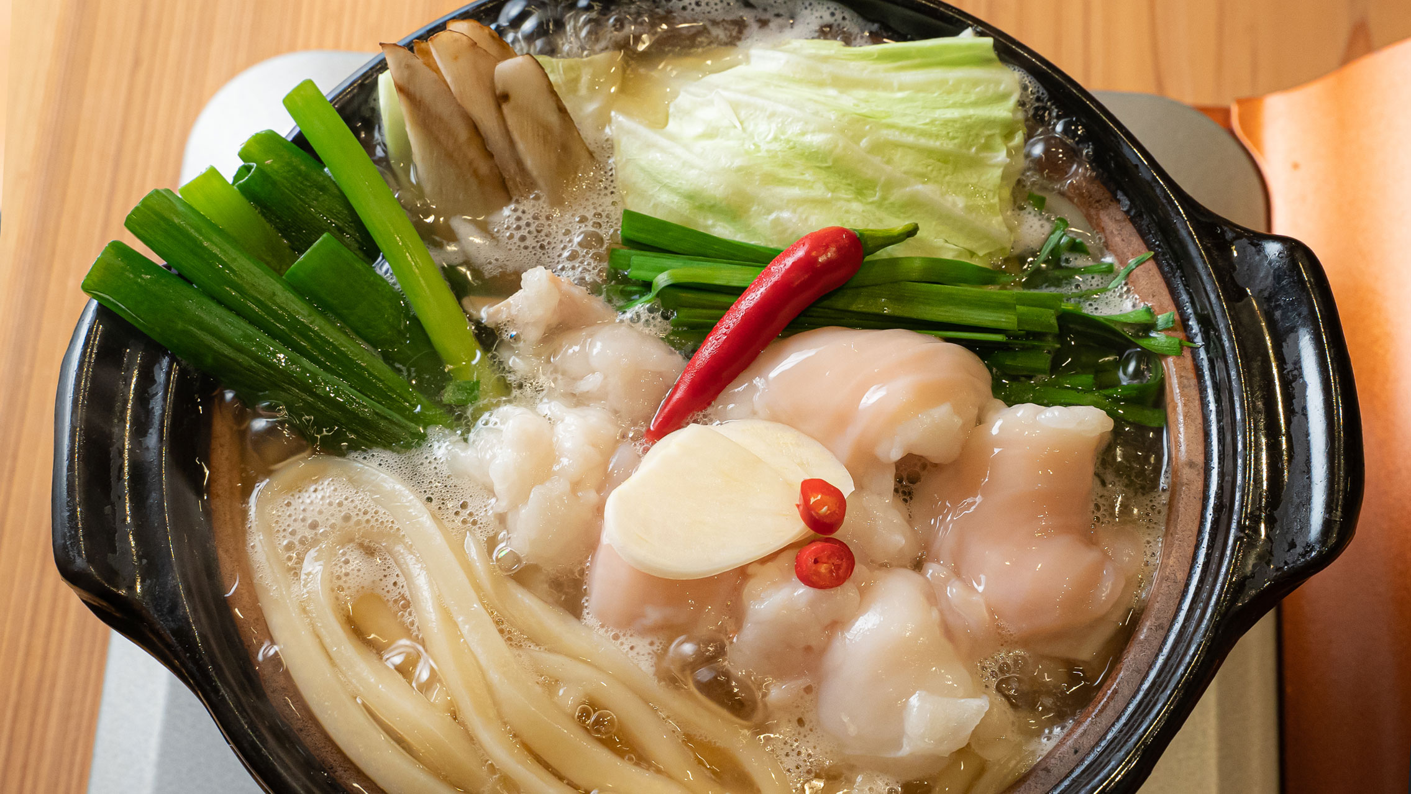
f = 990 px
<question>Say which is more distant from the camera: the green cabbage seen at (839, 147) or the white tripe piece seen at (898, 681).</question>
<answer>The green cabbage.</answer>
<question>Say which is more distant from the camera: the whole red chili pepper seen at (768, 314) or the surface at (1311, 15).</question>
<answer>The surface at (1311, 15).</answer>
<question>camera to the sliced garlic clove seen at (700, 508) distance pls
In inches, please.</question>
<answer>Around 6.8 inches.</answer>
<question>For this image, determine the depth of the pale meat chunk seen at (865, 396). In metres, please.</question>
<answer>Around 0.185 metres.</answer>
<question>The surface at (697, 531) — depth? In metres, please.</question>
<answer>Around 0.172 metres.</answer>
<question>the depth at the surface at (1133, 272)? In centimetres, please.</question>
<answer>Around 19.5 centimetres.</answer>
